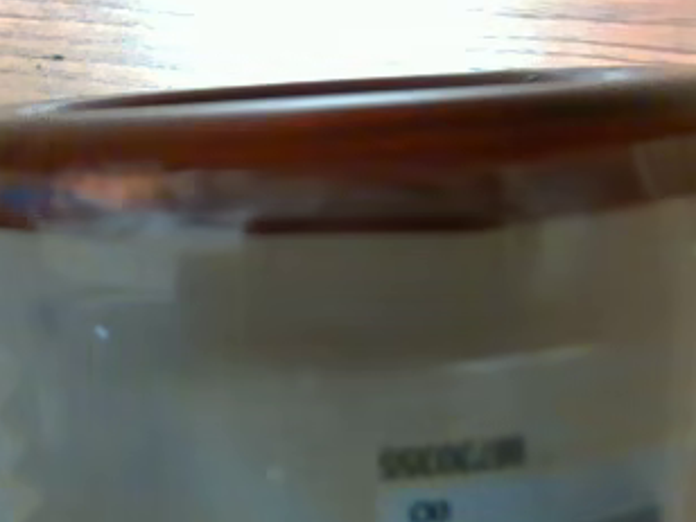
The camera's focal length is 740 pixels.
Operator: What distance is the spot at pixel column 385, row 55 from the camera at, in centimeters?
Robot: 15.1 cm
Operator: What is the depth value of the spot at pixel column 37, row 48, in centimeters?
Robot: 15.9 cm
Operator: Which is at less depth: the spot at pixel column 48, row 102 or the spot at pixel column 552, row 68?
Robot: the spot at pixel column 552, row 68
Operator: Distance of the spot at pixel column 292, row 77 from the lens, in centimeters?
Robot: 16.1 cm
Operator: From the camera, how far is the spot at pixel column 93, row 5, in centimeters?
Robot: 14.6 cm
Operator: What is the depth value of the spot at pixel column 340, row 28, in centimeters?
Robot: 14.6 cm
